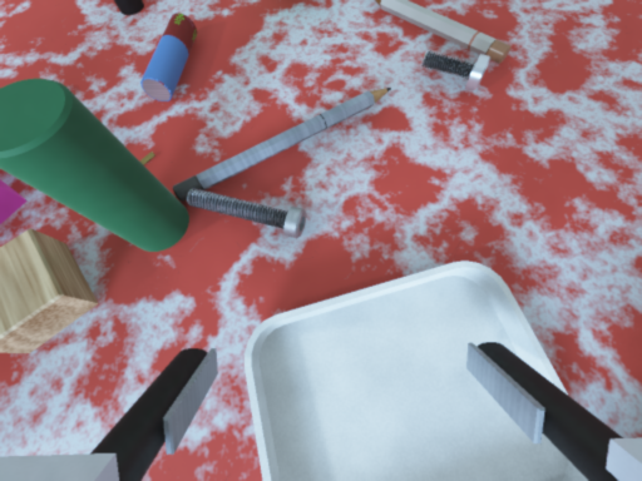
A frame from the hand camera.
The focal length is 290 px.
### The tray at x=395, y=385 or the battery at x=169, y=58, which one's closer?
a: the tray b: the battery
a

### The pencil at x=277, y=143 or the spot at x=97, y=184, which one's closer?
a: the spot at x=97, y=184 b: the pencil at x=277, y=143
a

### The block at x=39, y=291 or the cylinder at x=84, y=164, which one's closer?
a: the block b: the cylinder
b

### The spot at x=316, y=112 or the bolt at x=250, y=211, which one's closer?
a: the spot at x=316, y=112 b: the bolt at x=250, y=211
b

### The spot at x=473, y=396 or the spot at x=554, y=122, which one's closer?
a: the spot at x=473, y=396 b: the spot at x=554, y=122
a

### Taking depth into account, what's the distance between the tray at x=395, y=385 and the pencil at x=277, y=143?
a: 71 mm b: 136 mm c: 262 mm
b

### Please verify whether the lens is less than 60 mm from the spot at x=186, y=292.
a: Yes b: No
b

